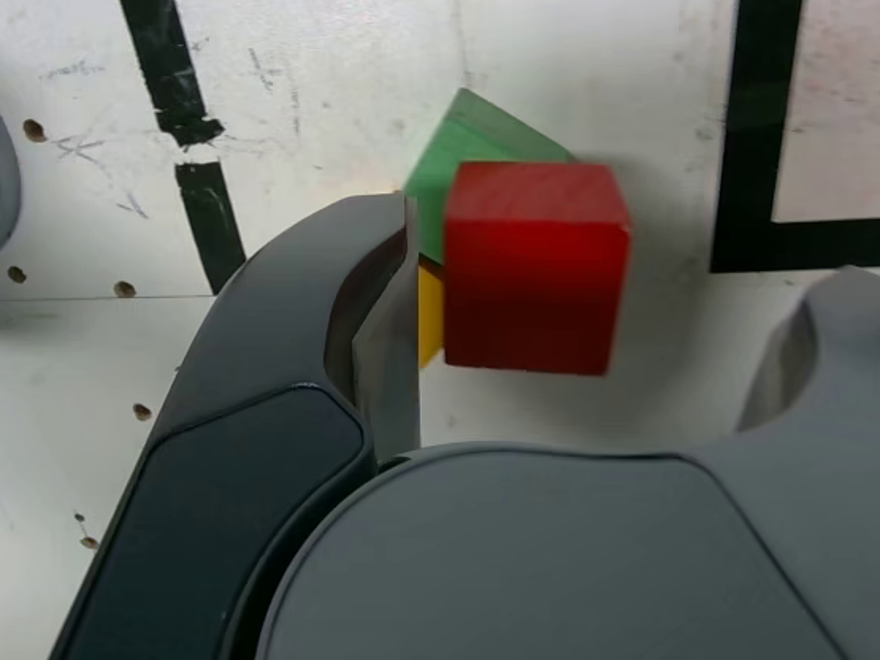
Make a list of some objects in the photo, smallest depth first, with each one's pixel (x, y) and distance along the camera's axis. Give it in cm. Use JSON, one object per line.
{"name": "red cube", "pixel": [535, 254], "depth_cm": 13.1}
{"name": "green block", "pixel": [473, 129], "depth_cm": 16.3}

